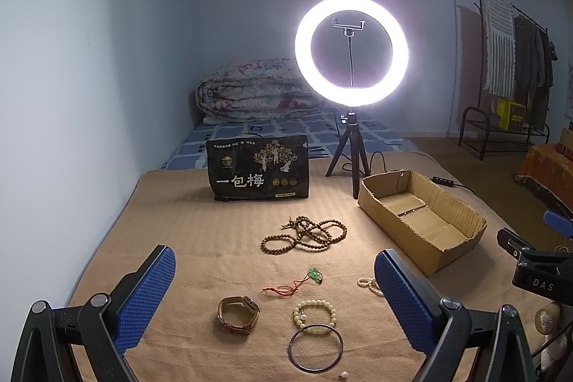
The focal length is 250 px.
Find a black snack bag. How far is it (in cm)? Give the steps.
Location: (257, 174)
Endpoints: (207, 171), (308, 166)
Apparent size = sqrt((308 - 207)**2 + (171 - 166)**2) = 101 px
Physical size ~ 23.6 cm
Distance from the camera = focal length * physical size / apparent size = 250 * 23.6 / 101 = 58.4 cm
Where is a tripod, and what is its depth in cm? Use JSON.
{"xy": [351, 52], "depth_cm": 46.7}
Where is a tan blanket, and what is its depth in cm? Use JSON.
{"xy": [200, 239], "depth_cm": 46.1}
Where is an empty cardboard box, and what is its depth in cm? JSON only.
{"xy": [423, 217], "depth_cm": 46.4}
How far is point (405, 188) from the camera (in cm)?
55.6
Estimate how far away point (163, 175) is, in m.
0.708
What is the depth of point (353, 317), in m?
0.294
